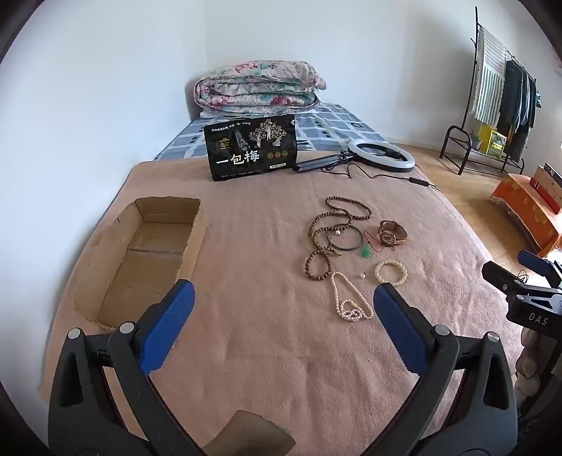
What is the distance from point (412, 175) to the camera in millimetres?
606

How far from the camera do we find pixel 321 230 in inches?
15.82

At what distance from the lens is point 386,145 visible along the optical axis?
0.76m

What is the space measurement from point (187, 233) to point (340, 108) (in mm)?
1432

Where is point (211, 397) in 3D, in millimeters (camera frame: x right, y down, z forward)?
(-85, 214, 188)

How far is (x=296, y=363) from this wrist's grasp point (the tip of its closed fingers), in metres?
0.17

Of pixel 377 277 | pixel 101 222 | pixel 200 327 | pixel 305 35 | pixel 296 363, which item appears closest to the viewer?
pixel 296 363

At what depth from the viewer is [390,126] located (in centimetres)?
168.1

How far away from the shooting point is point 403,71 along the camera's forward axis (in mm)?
1318

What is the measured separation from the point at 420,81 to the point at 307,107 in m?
1.28

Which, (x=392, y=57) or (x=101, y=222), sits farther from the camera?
(x=392, y=57)

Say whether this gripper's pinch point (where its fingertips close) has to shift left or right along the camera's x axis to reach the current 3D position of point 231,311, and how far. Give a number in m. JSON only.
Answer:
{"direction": "left", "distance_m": 0.071}

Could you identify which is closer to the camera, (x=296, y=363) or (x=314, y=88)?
(x=296, y=363)

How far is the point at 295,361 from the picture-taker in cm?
23.1

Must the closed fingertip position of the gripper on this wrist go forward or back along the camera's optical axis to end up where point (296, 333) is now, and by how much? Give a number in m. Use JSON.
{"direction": "forward", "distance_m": 0.130}

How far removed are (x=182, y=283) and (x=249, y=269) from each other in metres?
0.25

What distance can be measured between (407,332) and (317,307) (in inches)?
9.12

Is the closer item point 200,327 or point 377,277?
point 200,327

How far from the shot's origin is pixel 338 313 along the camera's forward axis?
11.01 inches

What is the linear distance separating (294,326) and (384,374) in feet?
0.47

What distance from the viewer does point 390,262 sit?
0.34 m

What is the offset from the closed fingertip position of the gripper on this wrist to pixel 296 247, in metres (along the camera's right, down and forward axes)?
(0.026, 0.011, 0.245)

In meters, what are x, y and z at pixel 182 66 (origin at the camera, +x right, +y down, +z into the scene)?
(-0.535, -0.839, 0.858)

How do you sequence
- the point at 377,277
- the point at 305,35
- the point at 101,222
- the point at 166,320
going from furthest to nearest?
the point at 305,35
the point at 101,222
the point at 377,277
the point at 166,320

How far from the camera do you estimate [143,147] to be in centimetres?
64.4

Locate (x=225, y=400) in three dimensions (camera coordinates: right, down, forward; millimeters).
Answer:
(-67, 215, 187)

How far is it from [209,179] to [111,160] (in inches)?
12.55
